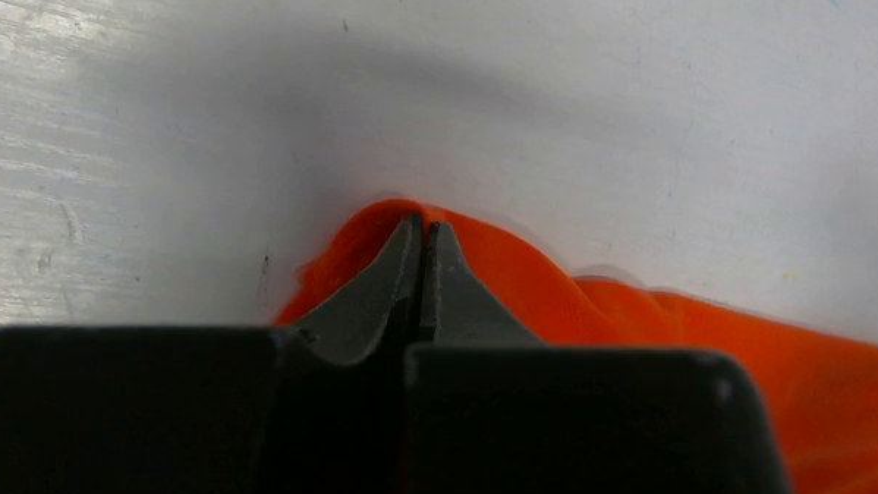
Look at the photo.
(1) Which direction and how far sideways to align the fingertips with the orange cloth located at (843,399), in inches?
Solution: It's 7.7in right.
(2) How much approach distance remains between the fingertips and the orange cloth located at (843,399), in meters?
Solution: The orange cloth located at (843,399) is 0.009m ahead.
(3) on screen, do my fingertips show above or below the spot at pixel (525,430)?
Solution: In the picture, the fingertips are above the spot at pixel (525,430).
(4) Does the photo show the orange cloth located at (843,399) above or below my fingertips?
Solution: In the photo, the orange cloth located at (843,399) is below the fingertips.
